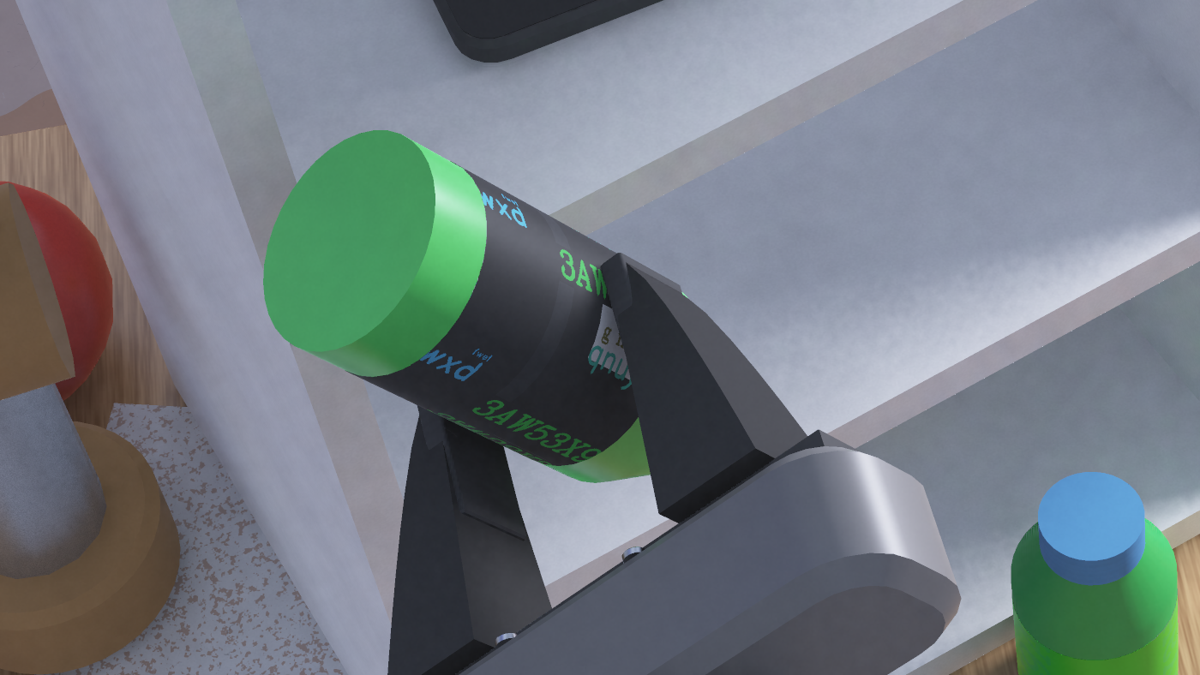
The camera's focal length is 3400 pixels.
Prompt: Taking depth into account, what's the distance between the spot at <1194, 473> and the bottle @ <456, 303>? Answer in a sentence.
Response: The actual distance between the spot at <1194, 473> and the bottle @ <456, 303> is close to 45.1 cm.

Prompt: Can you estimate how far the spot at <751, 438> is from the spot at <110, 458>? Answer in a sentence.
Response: Measured point to point, the spot at <110, 458> and the spot at <751, 438> are 48.5 cm apart.

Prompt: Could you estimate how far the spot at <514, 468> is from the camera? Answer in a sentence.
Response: The camera is separated from the spot at <514, 468> by 92.6 cm.

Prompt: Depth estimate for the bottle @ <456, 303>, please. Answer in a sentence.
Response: The distance from the camera to the bottle @ <456, 303> is 66.8 cm.

